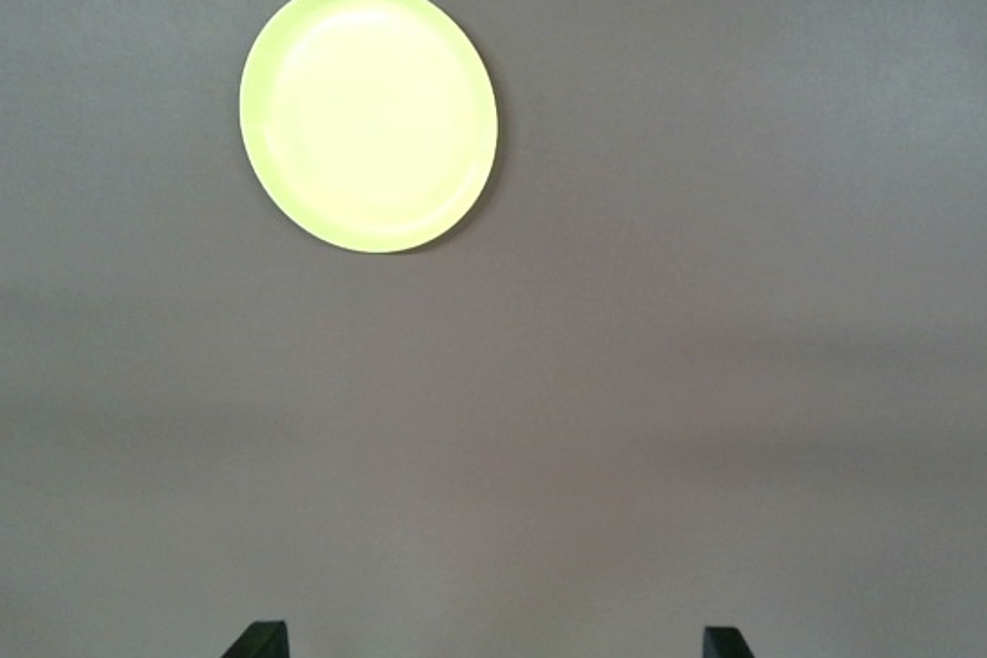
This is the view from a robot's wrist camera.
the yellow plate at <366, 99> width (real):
18.8 centimetres
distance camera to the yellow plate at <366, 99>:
51.6 centimetres
